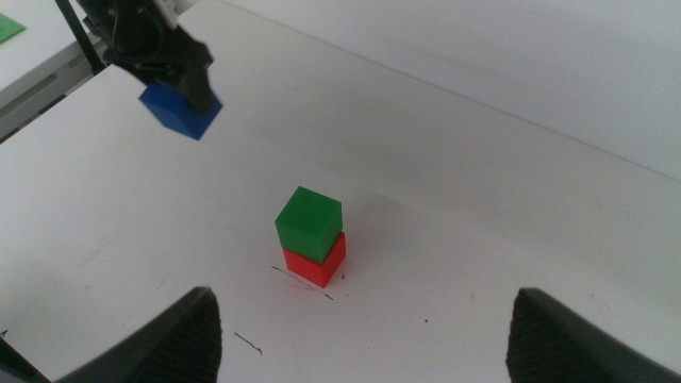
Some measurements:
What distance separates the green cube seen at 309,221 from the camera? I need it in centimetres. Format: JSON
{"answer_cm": 47.0}
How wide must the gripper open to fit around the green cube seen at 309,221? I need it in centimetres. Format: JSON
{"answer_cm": 6.2}
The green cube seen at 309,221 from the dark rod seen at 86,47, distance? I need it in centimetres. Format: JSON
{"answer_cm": 59.4}
